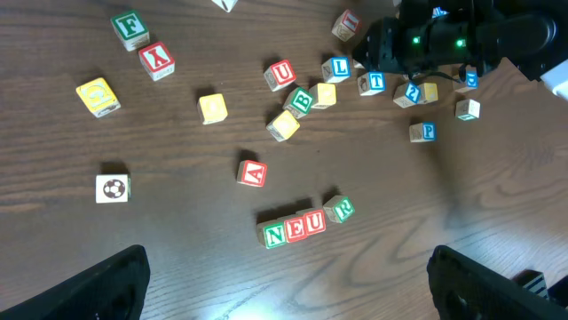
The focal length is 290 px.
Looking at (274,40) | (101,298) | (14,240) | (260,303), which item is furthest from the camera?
(274,40)

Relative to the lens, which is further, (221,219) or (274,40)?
(274,40)

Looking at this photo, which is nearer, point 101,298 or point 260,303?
point 101,298

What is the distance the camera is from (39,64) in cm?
32.2

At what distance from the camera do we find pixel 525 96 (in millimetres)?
666

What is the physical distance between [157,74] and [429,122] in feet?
1.550

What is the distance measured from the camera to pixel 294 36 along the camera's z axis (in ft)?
1.468

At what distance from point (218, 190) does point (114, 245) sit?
0.136 metres

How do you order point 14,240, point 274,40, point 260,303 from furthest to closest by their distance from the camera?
point 274,40 → point 260,303 → point 14,240

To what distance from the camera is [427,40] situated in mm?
339

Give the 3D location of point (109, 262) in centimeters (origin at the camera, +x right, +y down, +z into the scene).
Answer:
(-5.0, 2.9, 8.2)

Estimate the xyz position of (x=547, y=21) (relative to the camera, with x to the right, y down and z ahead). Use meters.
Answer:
(0.216, -0.114, 0.237)

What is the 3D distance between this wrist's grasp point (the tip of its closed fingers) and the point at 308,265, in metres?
0.356

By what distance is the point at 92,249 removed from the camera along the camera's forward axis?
32.8 cm

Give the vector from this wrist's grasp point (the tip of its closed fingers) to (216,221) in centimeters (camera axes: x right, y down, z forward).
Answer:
(-9.1, 4.8, 28.8)

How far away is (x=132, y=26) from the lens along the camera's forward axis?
0.334 m

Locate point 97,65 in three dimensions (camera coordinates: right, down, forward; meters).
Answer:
(-0.227, -0.114, 0.343)

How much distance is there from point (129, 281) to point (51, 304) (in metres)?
0.026

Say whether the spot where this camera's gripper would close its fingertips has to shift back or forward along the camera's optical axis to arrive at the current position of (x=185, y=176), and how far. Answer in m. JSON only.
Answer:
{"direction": "forward", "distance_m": 0.277}

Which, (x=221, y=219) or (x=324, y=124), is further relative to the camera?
(x=324, y=124)

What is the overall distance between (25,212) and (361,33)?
0.532m

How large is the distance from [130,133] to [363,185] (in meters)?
0.350

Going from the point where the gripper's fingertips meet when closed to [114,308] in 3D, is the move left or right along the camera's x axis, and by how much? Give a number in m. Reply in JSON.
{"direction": "left", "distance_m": 0.051}

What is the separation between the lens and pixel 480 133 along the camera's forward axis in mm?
596

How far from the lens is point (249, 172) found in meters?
0.373

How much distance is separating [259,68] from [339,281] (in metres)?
0.345

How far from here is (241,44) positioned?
0.414 m
